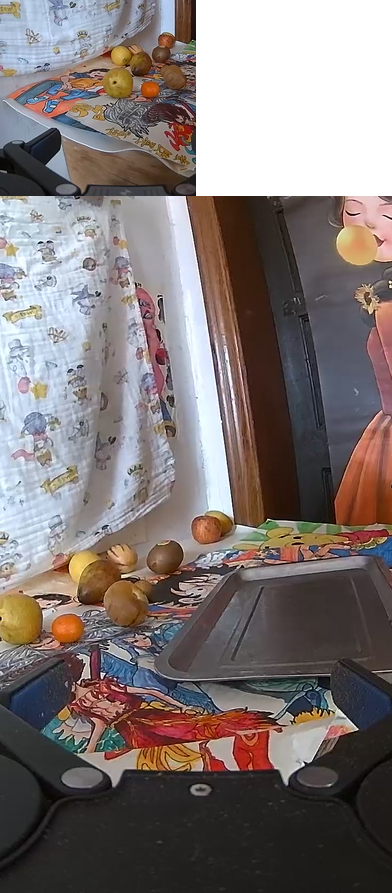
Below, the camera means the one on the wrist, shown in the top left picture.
How much jaw opening does the yellow-green pear seen at <117, 82> require?
about 5.1 cm
the brown kiwi-like fruit seen at <173, 76> how wide
about 4.1 cm
How far away does the brown kiwi-like fruit seen at <173, 76> sit from the point where this was shot?
about 37.9 cm
Let me know the depth of the lemon seen at <120, 55>.
about 54.9 cm
